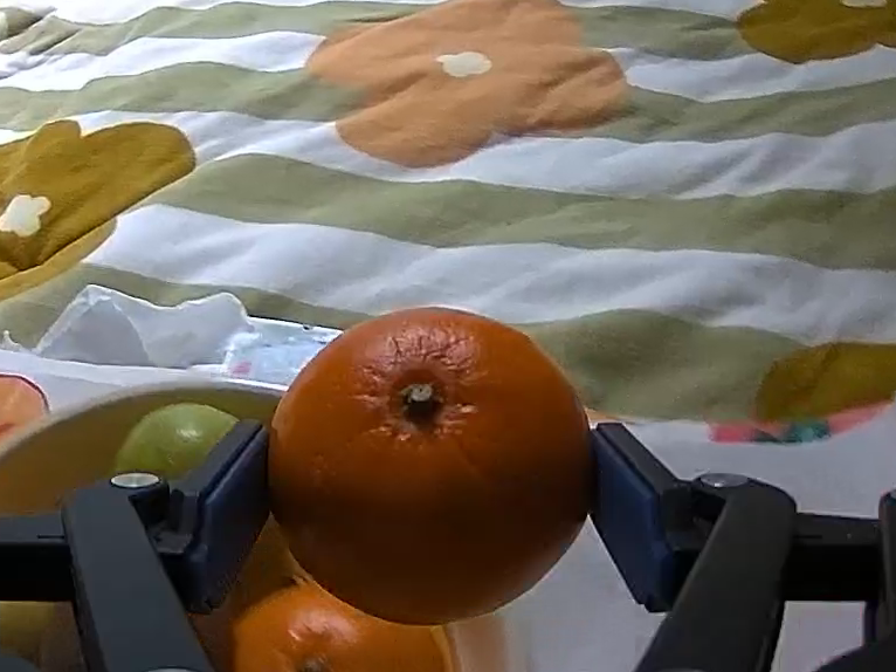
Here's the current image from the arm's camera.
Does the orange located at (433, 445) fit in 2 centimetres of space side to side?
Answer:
No.
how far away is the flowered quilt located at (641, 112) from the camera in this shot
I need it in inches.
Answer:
Approx. 28.4 inches.
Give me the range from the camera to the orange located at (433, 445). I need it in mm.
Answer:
Approx. 119 millimetres.
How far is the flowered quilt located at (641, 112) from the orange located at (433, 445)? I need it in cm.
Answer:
Approx. 64.5 centimetres.
